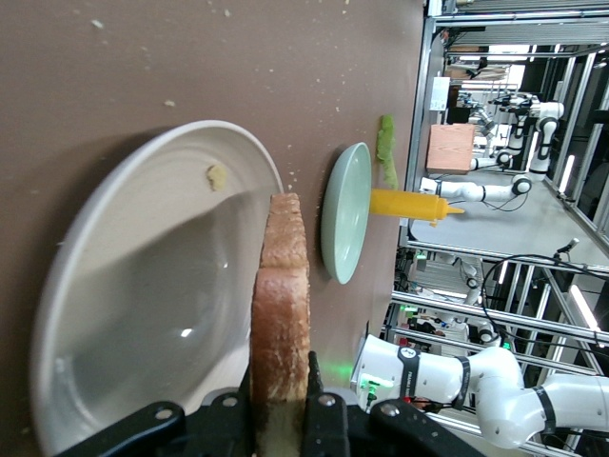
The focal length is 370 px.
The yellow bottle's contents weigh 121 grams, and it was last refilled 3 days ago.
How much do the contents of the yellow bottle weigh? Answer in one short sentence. The contents of the yellow bottle weigh 121 grams.
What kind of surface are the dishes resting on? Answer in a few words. A brown tabletop with crumbs
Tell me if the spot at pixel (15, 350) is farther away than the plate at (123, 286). No
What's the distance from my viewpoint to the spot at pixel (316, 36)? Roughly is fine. Approx. 36cm
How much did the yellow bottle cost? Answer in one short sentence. The photo doesn't show what the yellow bottle cost, so I can't tell.
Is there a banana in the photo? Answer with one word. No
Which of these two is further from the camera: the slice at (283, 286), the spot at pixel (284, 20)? The spot at pixel (284, 20)
